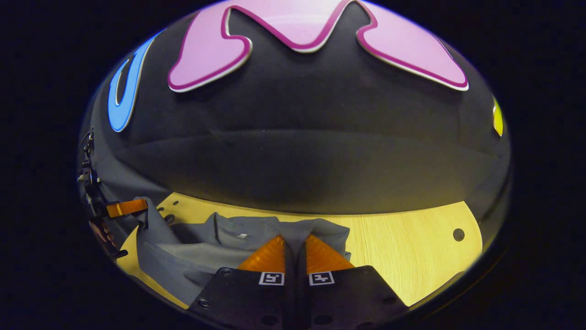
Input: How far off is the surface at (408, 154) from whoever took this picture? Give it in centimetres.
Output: 15.6cm
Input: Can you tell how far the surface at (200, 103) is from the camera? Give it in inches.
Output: 5.5in
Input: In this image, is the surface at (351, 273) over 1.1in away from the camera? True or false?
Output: true
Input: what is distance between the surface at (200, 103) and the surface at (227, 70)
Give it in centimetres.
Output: 6.2cm
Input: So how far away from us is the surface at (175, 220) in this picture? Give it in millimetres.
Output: 339mm
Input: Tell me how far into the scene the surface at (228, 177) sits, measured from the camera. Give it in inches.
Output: 9.7in
